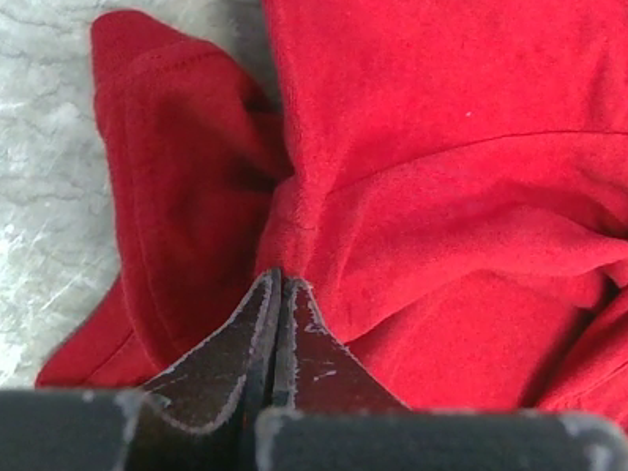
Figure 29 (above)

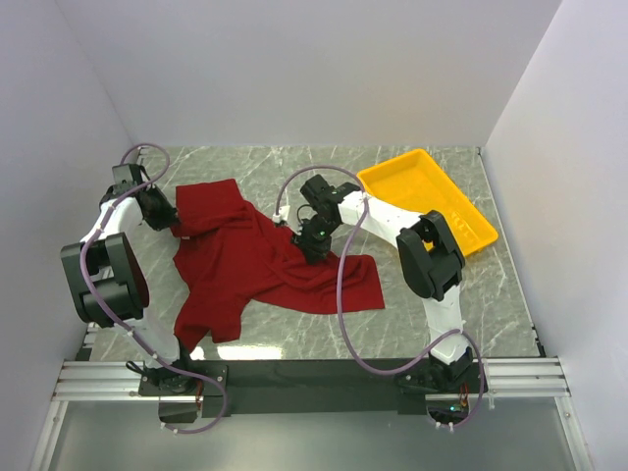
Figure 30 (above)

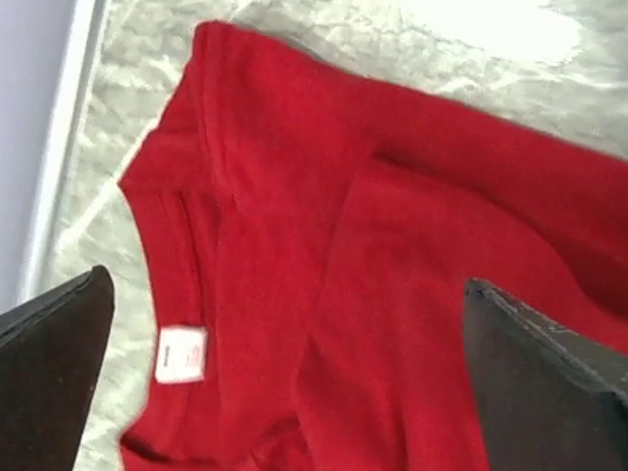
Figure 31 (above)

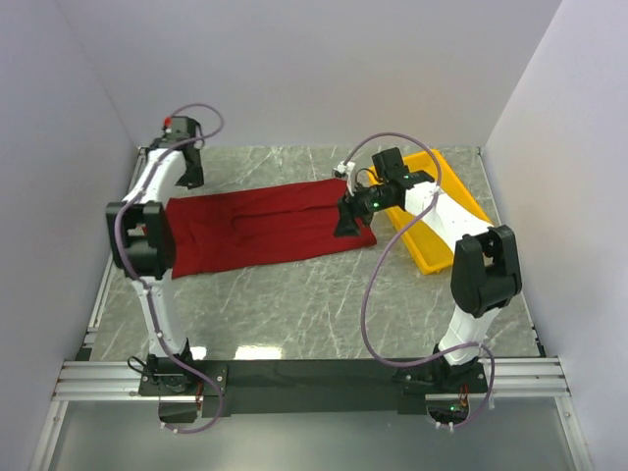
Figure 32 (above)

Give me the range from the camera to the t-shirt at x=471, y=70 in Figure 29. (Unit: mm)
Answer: approx. 223 mm
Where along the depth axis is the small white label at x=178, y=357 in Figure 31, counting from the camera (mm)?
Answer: approx. 289 mm
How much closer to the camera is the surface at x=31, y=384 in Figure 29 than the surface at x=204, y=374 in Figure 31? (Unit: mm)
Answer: 83 mm
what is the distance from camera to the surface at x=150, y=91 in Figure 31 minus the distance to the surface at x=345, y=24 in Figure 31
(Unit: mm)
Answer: approx. 42 mm
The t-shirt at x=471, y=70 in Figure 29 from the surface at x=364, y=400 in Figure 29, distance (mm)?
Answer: approx. 174 mm
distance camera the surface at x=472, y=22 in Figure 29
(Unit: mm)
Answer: approx. 218 mm
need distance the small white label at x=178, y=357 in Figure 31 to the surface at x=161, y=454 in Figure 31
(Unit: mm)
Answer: approx. 65 mm
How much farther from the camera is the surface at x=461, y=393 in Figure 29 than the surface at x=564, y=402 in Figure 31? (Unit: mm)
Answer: 194 mm
